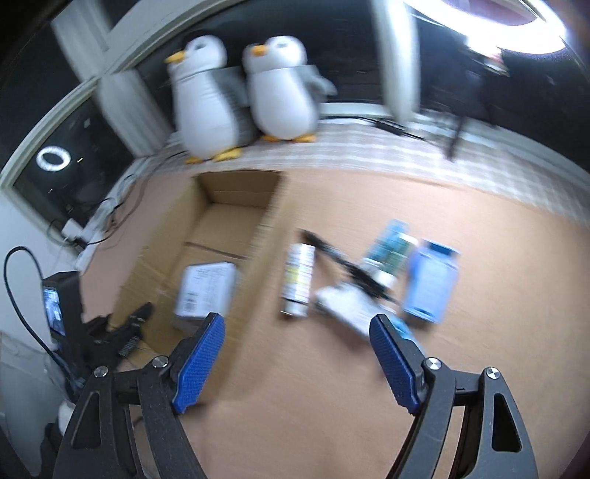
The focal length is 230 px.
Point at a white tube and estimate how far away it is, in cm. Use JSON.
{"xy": [297, 280], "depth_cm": 24.0}
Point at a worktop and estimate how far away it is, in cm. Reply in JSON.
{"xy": [479, 228], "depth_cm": 21.8}
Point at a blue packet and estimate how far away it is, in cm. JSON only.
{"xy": [431, 282], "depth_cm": 19.2}
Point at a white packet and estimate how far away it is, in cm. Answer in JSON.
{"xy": [350, 306], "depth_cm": 19.9}
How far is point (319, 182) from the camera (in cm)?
31.8
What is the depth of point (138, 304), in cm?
25.6
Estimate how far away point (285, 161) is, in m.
0.37
